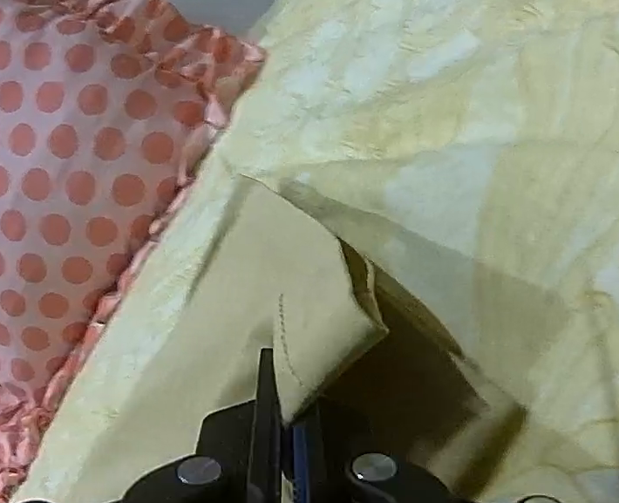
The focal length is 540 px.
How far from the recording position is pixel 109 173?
44.5 cm

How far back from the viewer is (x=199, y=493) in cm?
7.5

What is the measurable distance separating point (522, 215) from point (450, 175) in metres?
0.035

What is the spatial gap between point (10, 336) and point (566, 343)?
20.08 inches

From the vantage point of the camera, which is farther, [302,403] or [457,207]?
[457,207]

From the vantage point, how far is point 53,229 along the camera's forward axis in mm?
445

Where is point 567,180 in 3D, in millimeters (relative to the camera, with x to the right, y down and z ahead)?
(67, -18, 126)

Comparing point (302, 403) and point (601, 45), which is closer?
point (302, 403)

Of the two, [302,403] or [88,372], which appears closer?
[302,403]

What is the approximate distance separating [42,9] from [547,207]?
51.4cm

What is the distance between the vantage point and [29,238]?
0.443 metres

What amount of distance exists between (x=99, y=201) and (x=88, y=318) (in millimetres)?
118

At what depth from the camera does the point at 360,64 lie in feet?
0.849

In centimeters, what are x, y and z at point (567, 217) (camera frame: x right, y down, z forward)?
(6.4, -0.8, 12.2)

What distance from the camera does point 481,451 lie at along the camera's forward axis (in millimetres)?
113

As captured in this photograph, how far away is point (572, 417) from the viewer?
0.100m

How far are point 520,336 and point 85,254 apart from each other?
0.423m

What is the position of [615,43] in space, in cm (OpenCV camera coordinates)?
(8.8, -5.8, 12.7)

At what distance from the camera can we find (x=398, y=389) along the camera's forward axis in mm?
132

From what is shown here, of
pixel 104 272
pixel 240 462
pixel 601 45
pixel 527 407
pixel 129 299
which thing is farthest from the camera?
pixel 104 272

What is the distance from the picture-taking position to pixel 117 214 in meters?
0.456

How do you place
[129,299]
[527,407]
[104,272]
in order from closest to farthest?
[527,407] < [129,299] < [104,272]

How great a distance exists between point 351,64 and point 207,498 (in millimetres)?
237
